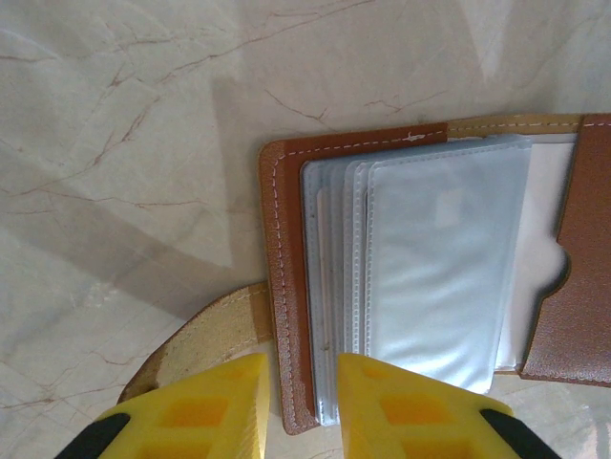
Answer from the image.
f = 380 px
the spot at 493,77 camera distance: 11 cm.
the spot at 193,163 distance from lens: 10 cm.
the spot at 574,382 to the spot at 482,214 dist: 10 cm.
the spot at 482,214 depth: 11 cm.
